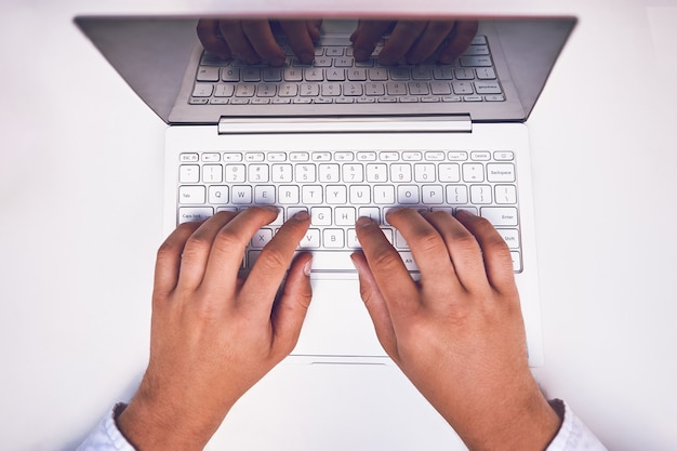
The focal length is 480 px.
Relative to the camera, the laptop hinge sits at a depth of 375 millimeters.
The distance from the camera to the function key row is 373 millimeters.
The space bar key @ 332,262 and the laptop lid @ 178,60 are 181 millimeters apart.
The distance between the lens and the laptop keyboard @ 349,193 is 370 millimeters.
